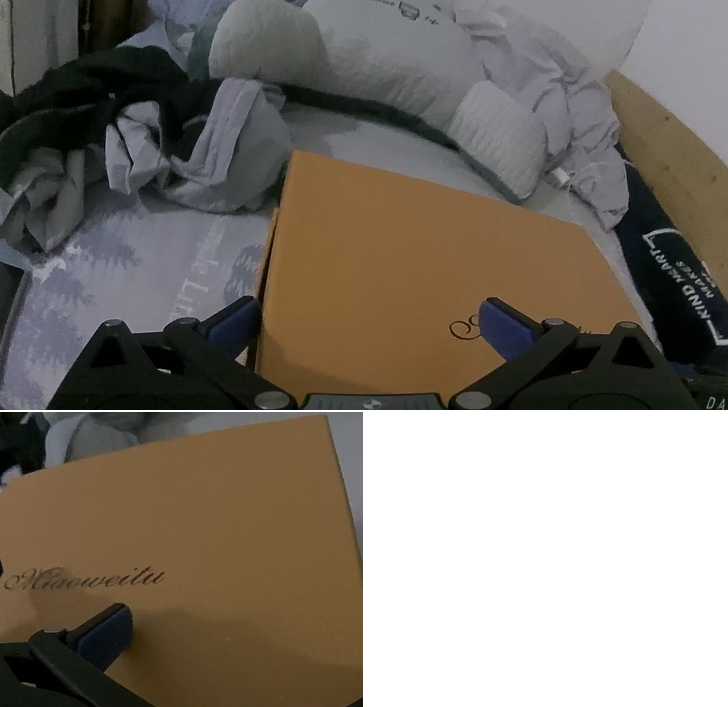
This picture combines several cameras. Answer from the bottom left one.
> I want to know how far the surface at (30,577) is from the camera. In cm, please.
17.7 cm
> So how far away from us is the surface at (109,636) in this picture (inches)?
4.6 in
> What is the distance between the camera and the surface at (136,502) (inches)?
6.8 in
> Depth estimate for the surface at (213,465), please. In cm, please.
16.8 cm
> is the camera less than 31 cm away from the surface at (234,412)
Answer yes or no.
No
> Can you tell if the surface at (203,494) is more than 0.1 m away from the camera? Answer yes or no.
Yes
